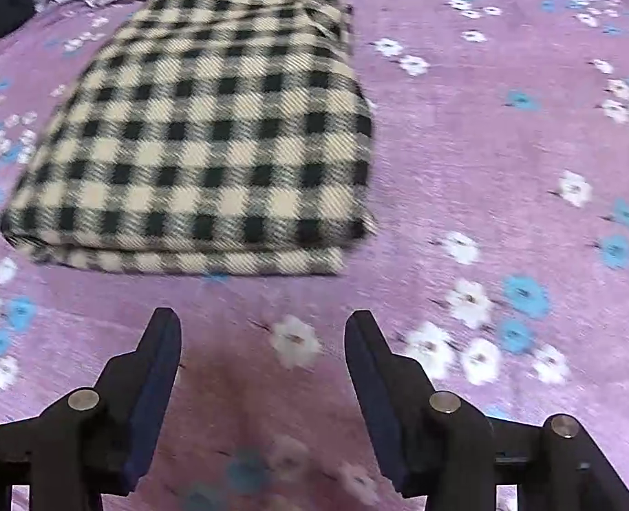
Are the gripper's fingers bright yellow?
No, they're black.
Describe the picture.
A black two-fingered gripper is held over a purple floral sheet, facing a folded black-and-cream checked cloth.
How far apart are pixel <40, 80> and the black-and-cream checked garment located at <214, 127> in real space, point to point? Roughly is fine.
around 33 centimetres
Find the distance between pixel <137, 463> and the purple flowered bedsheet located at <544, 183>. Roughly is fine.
around 25 centimetres
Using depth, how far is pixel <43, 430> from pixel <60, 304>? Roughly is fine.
around 19 centimetres
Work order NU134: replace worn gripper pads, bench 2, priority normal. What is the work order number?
The work order number is NU134.
